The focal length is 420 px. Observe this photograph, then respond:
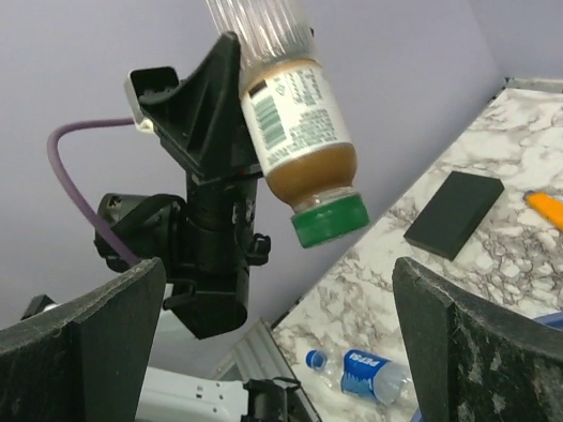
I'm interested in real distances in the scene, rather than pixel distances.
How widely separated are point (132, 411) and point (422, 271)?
0.304 feet

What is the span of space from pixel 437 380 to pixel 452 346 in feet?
0.052

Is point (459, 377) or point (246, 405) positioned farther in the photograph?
point (246, 405)

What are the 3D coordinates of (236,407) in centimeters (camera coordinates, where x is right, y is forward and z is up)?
(-5.9, 54.4, -25.5)

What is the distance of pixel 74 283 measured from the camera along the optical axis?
711 millimetres

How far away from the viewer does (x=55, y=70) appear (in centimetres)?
60.1

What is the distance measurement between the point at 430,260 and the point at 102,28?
623mm

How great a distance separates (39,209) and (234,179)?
49.1 centimetres

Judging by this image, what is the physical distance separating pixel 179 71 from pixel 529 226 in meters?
0.590

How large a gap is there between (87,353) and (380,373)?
543mm

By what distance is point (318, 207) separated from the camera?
0.703 feet

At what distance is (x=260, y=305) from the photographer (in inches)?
34.47

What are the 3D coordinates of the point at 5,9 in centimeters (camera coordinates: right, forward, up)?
(-36.4, 55.9, 26.7)

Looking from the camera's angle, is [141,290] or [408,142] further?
[408,142]

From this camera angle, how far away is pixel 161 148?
2.258ft

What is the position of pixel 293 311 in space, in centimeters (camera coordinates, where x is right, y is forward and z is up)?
(2.5, 84.3, -20.1)

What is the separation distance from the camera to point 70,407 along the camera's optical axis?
3.45 inches

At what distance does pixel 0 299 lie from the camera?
676mm

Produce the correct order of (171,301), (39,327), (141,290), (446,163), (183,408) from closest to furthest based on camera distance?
(39,327)
(141,290)
(171,301)
(183,408)
(446,163)

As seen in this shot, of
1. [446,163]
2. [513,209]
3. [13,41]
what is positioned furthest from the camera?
[446,163]

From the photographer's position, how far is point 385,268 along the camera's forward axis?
0.759 meters

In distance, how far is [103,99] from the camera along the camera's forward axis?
63.5 centimetres

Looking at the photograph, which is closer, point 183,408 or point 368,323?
point 183,408
